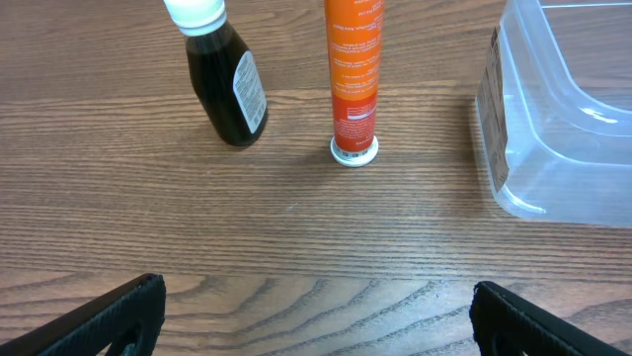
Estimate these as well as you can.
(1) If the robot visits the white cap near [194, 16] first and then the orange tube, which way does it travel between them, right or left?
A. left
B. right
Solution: B.
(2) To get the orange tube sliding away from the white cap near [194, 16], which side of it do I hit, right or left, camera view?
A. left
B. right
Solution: A.
